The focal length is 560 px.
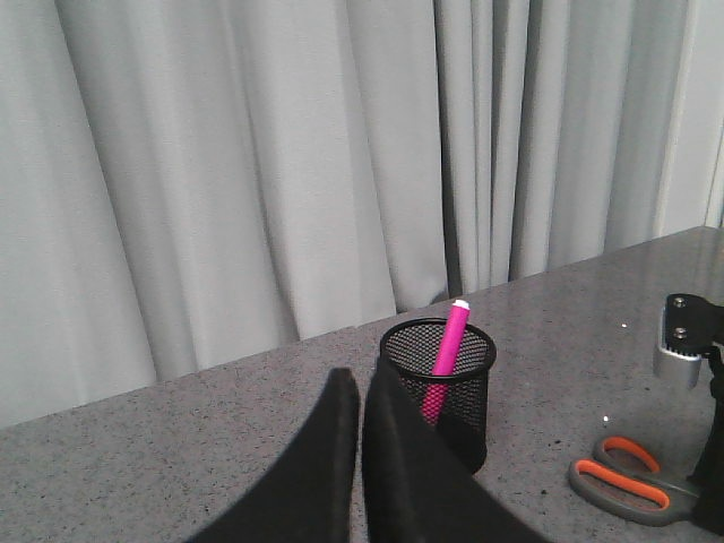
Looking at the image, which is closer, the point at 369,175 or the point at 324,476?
the point at 324,476

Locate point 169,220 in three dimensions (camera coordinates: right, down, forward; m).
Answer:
(-0.180, -0.027, 0.520)

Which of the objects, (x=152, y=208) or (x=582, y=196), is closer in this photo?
(x=152, y=208)

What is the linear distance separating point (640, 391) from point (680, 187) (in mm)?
508

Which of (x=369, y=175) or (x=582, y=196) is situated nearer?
(x=369, y=175)

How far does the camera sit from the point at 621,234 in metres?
0.887

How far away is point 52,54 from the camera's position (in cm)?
41.9

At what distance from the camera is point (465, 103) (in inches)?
25.85

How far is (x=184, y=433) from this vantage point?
48.8 centimetres

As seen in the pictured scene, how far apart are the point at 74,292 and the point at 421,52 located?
42.5cm

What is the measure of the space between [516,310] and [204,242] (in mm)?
380

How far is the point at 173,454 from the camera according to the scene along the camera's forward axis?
46.6cm

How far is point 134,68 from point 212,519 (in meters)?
0.363

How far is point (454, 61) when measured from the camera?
636mm

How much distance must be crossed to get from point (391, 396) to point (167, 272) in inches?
19.38

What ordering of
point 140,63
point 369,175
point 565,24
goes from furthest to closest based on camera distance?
point 565,24, point 369,175, point 140,63

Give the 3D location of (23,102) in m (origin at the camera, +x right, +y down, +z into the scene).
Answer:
(-0.245, -0.106, 0.407)

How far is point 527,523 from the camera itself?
39.1 cm

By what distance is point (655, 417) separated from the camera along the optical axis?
1.595 feet

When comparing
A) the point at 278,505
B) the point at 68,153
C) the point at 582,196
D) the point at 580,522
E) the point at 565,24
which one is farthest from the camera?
the point at 582,196

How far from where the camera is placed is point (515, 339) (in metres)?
0.618

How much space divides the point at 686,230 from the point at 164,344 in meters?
0.811

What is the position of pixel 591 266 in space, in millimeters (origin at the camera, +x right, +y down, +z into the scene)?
(322, 24, 792)
